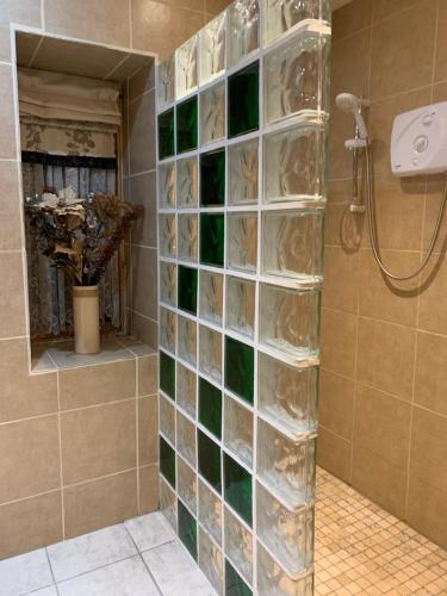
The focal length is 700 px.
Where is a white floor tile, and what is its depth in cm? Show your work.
Location: (91, 552)
Endpoints: (51, 564), (130, 539)
Span in the image = sqrt((130 - 51)**2 + (564 - 539)**2) = 83 px
Actual span ~ 29.4 cm
Depth = focal length * actual span / span in the image = 700 * 29.4 / 83 = 248.0 cm
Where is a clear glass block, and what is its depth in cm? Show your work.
Location: (286, 465)
Endpoints: (260, 418), (305, 503)
Span in the image = sqrt((305 - 260)**2 + (503 - 418)**2) = 96 px
Actual span ~ 25.7 cm
Depth = focal length * actual span / span in the image = 700 * 25.7 / 96 = 187.4 cm
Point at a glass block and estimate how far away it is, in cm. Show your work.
Location: (285, 532)
Endpoints: (258, 484), (308, 567)
Span in the image = sqrt((308 - 258)**2 + (567 - 484)**2) = 97 px
Actual span ~ 26.2 cm
Depth = focal length * actual span / span in the image = 700 * 26.2 / 97 = 189.1 cm
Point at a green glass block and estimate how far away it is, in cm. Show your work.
Location: (243, 100)
Endpoints: (236, 136), (249, 64)
Span in the image = sqrt((249 - 236)**2 + (136 - 64)**2) = 73 px
Actual span ~ 20.1 cm
Depth = focal length * actual span / span in the image = 700 * 20.1 / 73 = 192.7 cm
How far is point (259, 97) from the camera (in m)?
1.86
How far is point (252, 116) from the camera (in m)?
1.91
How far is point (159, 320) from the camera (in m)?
2.62
